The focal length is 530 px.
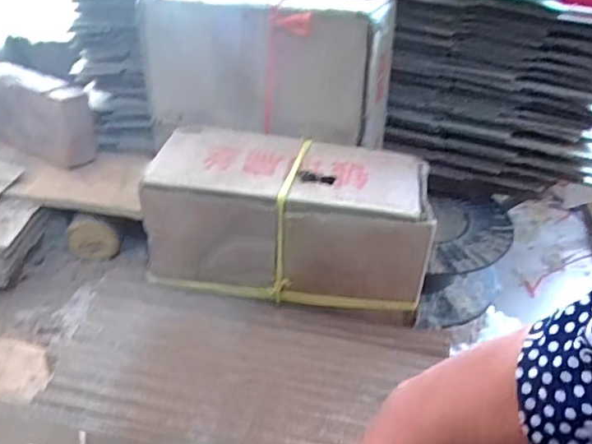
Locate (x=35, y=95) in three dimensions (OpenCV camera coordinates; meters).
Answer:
(-0.408, -0.198, 0.830)

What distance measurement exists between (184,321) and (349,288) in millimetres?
170

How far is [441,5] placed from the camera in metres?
0.750

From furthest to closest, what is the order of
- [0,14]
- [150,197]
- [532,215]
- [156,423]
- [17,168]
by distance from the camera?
[532,215] > [0,14] > [17,168] > [150,197] > [156,423]

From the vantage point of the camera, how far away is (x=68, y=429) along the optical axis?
453mm

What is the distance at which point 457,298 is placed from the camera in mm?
782

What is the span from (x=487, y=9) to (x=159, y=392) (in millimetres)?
649

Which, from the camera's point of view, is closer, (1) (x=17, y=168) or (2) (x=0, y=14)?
(1) (x=17, y=168)

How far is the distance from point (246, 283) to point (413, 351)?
18.3 centimetres

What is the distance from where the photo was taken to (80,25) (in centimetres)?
86.2

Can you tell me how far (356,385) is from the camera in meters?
0.489

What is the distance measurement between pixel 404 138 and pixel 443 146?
54mm

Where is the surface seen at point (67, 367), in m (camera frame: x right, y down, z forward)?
(-0.211, 0.134, 0.488)

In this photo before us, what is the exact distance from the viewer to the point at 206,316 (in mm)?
543

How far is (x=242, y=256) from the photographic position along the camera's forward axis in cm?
53.8

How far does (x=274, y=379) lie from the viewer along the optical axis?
1.610 feet

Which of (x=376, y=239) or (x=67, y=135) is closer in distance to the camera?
(x=376, y=239)

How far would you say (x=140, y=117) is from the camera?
89.3 centimetres

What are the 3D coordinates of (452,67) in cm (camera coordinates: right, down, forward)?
(20.7, -20.4, 70.4)

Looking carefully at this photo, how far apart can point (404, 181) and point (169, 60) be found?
0.365 meters

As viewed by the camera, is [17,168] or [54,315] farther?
[17,168]

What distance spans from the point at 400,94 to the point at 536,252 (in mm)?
750

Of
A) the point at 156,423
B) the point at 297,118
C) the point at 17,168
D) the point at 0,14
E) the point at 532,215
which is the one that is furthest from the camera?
the point at 532,215
